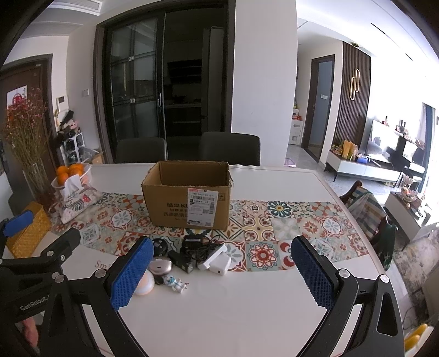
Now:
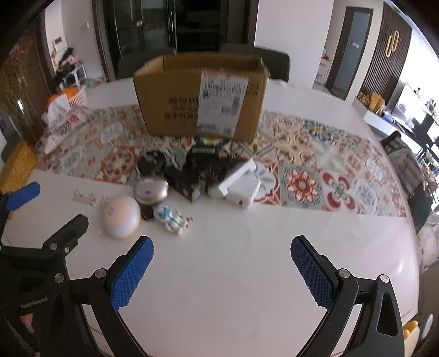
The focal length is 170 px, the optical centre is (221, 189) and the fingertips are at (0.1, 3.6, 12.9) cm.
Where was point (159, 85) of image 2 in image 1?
[160, 194]
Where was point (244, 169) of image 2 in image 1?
[220, 251]
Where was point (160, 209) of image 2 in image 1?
[168, 277]
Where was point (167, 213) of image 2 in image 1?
[173, 280]
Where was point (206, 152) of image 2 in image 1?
[194, 241]
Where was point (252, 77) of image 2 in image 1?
[220, 190]
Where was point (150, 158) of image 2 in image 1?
[157, 244]
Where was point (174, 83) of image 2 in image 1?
[170, 194]
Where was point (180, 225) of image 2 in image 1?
[181, 287]
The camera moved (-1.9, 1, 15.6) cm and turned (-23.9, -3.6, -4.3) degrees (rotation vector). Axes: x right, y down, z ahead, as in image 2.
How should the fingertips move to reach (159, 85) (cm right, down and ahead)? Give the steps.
Same point in image 1: (160, 194)
Lens distortion: too large to triangulate
Depth ~ 23.9 cm
Right of the camera ~ -10.7 cm
Down from the camera ~ -18.0 cm
Offset = (right, down, depth) - fingertips = (-10.7, -18.0, 23.9) - (0.1, 3.6, 12.9) = (-10.8, -21.6, 11.0) cm
Between the fingers? no
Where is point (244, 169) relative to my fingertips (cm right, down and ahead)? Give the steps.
Same point in image 1: (220, 251)
Lens distortion: too large to triangulate
Depth ~ 24.6 cm
Right of the camera = (x - centre x) * depth / focal length = (244 - 221) * 24.6 / 170 = 3.3 cm
Down from the camera = (y - centre y) * depth / focal length = (169 - 189) * 24.6 / 170 = -2.9 cm
Offset = (right, down, depth) - fingertips = (3.3, -2.9, 24.6) - (0.1, 3.6, 12.9) = (3.2, -6.5, 11.7) cm
Between the fingers? no
